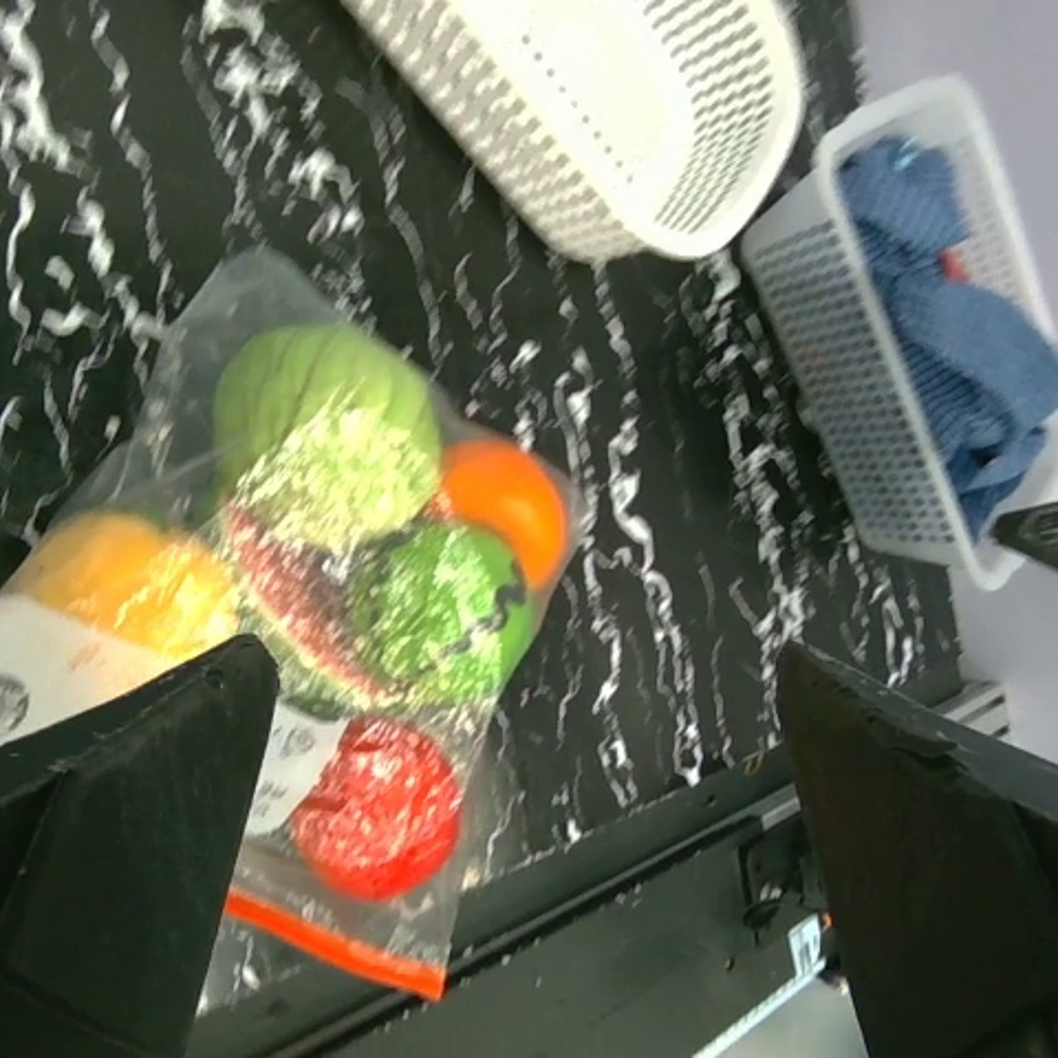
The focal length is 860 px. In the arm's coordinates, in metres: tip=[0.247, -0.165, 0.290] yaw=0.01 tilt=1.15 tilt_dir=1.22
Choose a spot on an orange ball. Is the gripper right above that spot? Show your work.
Orange ball: at (497, 486)
Going straight down, the gripper lands at: (133, 660)
Offset right in the image ~ 0.136 m
Offset up in the image ~ 0.083 m
Image right, in the arm's axes = (cos(yaw), sin(yaw)) = (cos(0.01), sin(0.01)) = (1.000, 0.010)
Image up, in the arm's axes = (-sin(yaw), cos(yaw)) = (-0.010, 1.000)
Move = offset right * image right + offset up * image up = 0.136 * (1.000, 0.010) + 0.083 * (-0.010, 1.000) = (0.135, 0.084) m
Target = tip + move = (0.247, -0.165) + (0.135, 0.084) = (0.382, -0.081) m
Distance to move = sqrt(0.135**2 + 0.084**2) = 0.159 m
Lined up (within 0.02 m)? 0.159 >= 0.02, so no
